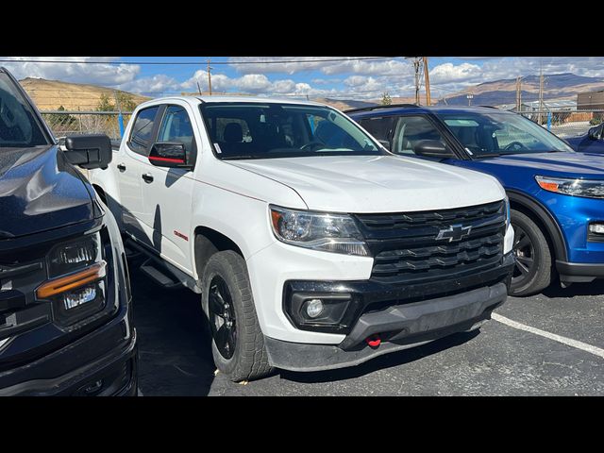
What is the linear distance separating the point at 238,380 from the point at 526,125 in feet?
14.8

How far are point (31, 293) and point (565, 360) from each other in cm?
324

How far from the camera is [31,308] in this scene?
157cm

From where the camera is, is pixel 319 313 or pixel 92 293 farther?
pixel 319 313

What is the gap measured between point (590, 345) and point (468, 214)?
5.14 feet

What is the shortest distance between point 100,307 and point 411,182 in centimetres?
180

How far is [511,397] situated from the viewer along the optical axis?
9.37 feet

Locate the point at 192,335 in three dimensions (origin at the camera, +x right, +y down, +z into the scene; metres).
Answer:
(-0.85, 0.85, 3.80)

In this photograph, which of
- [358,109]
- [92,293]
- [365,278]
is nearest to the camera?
[92,293]

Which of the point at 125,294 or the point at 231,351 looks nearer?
the point at 125,294

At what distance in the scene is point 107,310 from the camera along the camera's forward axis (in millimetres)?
1821

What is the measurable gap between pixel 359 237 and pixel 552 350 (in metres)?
1.95

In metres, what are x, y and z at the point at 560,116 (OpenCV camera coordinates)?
(14.78, -6.30, 27.94)

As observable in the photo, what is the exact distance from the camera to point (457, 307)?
273 centimetres

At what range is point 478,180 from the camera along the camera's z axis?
3.09 meters

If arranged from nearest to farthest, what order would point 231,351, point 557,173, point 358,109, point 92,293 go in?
point 92,293
point 231,351
point 557,173
point 358,109

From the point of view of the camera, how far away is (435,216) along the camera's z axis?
106 inches

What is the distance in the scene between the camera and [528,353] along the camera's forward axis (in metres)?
3.42

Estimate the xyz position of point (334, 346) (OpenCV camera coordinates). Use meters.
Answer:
(0.17, 0.63, 2.57)

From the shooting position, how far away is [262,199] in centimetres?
268

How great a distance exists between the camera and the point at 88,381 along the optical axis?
170 cm

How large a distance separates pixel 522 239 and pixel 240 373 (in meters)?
2.93

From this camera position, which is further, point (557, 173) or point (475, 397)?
point (557, 173)
